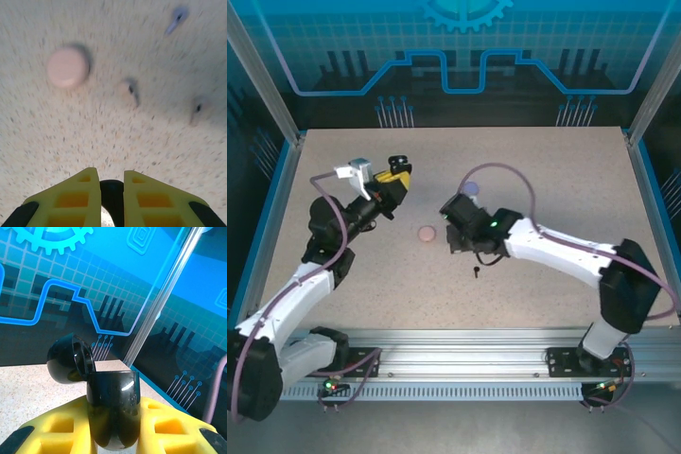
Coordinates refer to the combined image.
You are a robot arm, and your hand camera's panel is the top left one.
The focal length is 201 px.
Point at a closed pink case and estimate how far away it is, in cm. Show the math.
Location: (67, 66)
Edge pixels: (68, 45), (68, 88)
Apparent span = 88 - 45 = 43 px
True span ≈ 4.8 cm
Depth = focal length × true span / apparent span = 201 × 4.8 / 43 = 22.4 cm
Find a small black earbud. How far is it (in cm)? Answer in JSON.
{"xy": [112, 196], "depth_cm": 8.9}
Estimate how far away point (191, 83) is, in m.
0.212
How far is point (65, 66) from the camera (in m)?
0.219
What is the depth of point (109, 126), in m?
0.224
